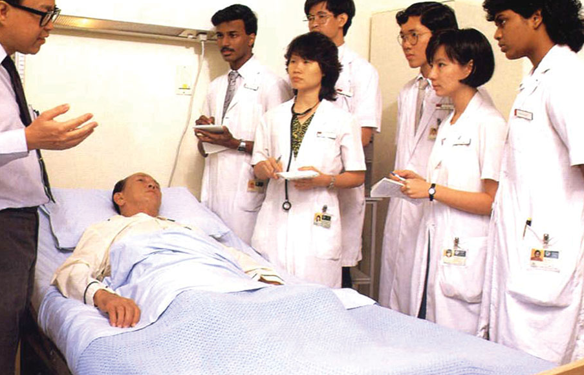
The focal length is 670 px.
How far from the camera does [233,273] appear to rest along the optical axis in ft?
7.25

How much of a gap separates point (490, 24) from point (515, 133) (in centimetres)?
162

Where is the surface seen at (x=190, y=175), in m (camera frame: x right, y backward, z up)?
(-0.54, -3.55, 0.06)

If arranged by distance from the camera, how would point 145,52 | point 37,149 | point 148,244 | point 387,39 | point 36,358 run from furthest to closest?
point 387,39, point 145,52, point 36,358, point 148,244, point 37,149

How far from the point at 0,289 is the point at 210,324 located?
691mm

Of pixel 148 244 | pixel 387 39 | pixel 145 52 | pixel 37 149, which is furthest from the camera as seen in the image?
pixel 387 39

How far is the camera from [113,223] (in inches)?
98.5

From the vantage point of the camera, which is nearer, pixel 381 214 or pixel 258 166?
pixel 258 166

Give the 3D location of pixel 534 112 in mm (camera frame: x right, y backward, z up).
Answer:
(758, -2129, 233)

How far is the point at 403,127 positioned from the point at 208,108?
99 centimetres

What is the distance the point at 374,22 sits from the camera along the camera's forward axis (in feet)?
13.5

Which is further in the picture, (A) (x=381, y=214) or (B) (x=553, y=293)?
(A) (x=381, y=214)

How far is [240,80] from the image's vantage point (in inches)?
130

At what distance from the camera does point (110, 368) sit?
168cm

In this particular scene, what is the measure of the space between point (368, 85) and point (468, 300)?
1.28 meters

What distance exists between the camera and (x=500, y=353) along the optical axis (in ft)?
6.01

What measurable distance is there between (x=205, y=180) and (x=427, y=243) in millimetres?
1263

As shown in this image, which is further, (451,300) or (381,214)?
(381,214)

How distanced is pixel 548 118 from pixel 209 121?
5.48 ft

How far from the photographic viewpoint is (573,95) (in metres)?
2.01

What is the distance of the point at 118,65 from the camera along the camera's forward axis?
329cm

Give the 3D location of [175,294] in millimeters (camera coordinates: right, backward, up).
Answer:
(-330, -1899, -303)

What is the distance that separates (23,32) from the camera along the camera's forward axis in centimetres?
199
